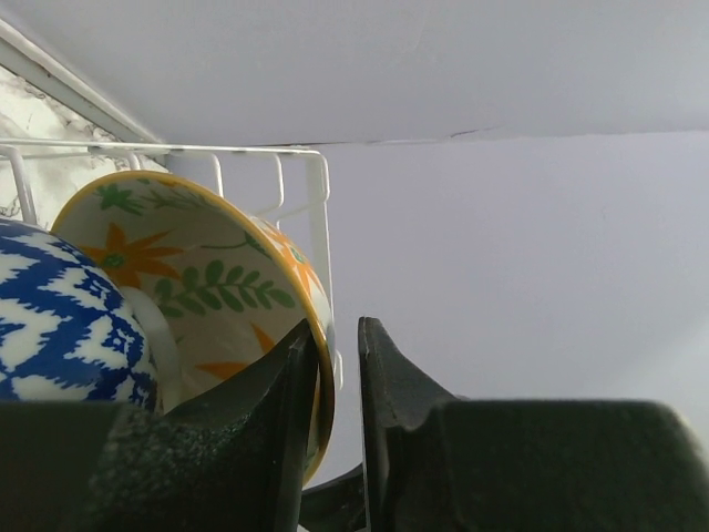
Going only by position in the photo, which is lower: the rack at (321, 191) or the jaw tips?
The jaw tips
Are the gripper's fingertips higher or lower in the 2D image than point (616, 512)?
Higher
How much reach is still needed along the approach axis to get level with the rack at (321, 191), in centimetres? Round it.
13 centimetres
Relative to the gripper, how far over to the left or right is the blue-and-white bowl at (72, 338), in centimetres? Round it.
Left 5 centimetres
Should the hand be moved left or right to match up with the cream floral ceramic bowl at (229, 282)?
Left
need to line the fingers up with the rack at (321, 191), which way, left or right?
Left
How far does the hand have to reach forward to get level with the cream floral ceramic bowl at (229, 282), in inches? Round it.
1 inch
